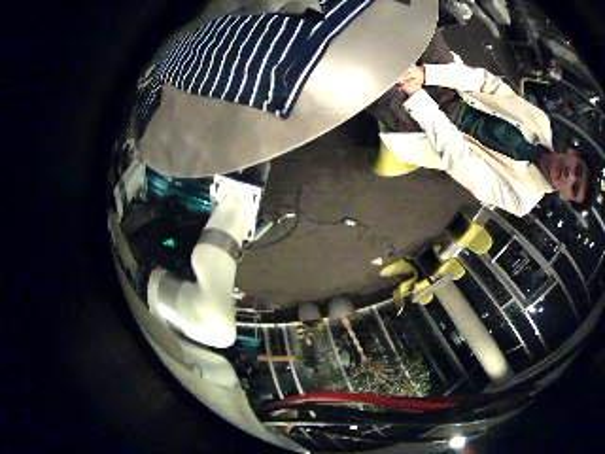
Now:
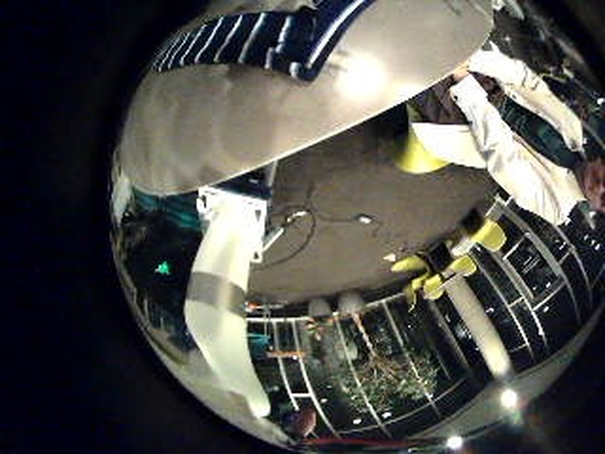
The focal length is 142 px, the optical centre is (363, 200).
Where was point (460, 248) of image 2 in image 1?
[448, 253]
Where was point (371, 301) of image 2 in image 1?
[361, 307]
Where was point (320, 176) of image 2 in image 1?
[307, 180]
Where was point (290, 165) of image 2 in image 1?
[279, 168]
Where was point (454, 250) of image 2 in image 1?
[443, 255]
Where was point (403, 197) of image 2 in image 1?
[386, 201]
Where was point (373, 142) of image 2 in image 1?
[356, 151]
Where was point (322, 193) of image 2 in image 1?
[309, 196]
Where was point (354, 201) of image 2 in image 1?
[340, 204]
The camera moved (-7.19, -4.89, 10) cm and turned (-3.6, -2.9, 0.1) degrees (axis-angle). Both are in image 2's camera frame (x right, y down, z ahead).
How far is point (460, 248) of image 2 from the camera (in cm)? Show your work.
In image 1: (448, 253)
Lens distortion: too large to triangulate
Estimated depth ≈ 273.1 cm
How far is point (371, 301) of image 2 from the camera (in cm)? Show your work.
In image 1: (361, 307)
Lens distortion: too large to triangulate
Estimated depth ≈ 284.3 cm
